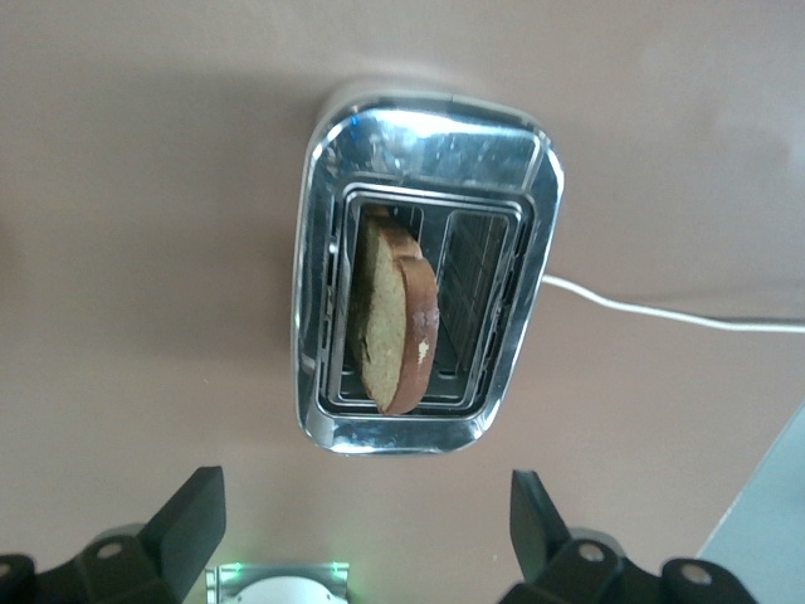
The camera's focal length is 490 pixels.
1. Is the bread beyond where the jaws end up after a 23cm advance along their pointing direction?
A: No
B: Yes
A: No
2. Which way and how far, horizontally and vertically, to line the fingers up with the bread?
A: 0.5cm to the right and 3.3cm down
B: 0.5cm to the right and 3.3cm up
B: 0.5cm to the right and 3.3cm up
